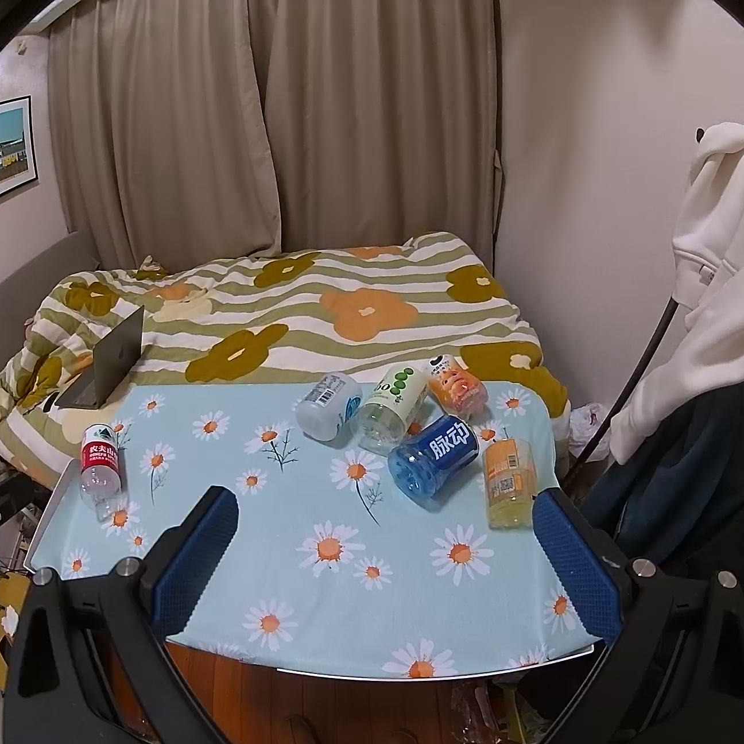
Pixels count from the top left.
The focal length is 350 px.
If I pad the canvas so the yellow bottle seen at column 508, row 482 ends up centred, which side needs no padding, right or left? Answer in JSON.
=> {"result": "left"}
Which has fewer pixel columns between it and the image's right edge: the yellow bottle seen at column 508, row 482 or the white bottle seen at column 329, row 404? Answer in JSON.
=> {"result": "the yellow bottle"}
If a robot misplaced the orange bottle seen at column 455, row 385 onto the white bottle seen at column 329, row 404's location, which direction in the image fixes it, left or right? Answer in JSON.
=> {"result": "right"}
